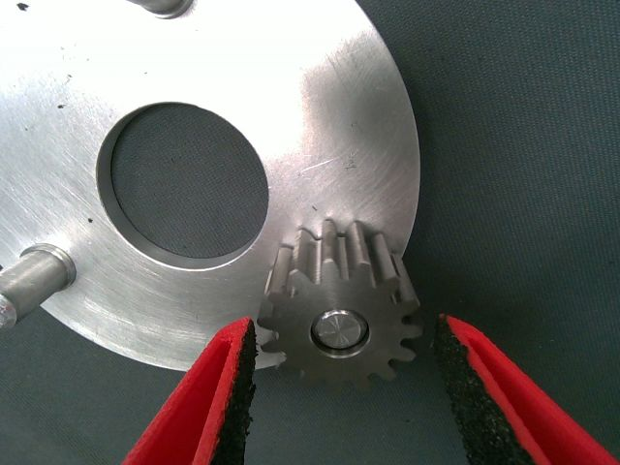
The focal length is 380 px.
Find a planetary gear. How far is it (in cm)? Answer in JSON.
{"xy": [340, 305], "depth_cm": 8.9}
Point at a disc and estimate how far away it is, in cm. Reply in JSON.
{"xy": [320, 116], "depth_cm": 9.8}
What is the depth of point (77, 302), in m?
0.123
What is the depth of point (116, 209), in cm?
11.5
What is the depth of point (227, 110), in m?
0.098
